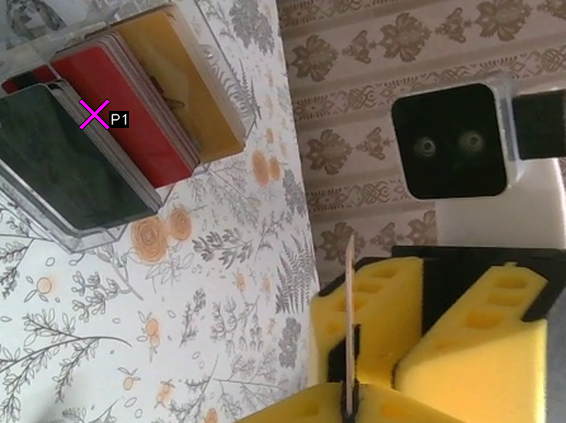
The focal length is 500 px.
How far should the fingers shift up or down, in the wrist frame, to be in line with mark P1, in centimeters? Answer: up 1.7 cm
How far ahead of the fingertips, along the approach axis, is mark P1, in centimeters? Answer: 17.3 cm
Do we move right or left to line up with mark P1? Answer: left
